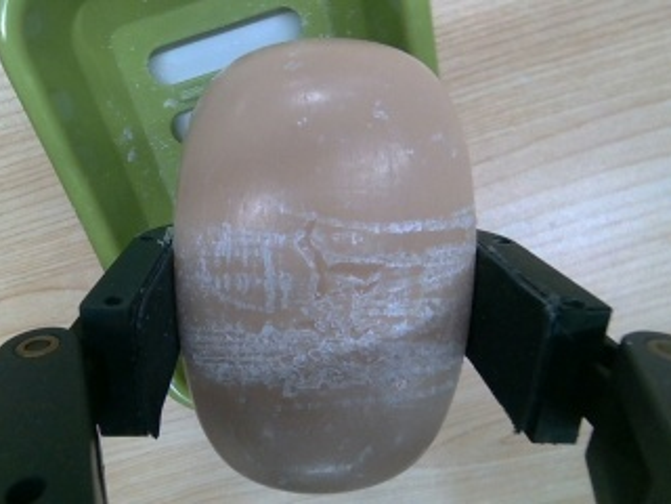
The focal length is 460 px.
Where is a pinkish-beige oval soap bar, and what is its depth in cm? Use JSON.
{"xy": [326, 223], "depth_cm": 6.7}
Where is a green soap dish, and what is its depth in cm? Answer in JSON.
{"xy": [110, 61], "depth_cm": 12.2}
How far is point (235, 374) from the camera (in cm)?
7.7
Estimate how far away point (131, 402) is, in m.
0.07
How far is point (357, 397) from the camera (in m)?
0.08
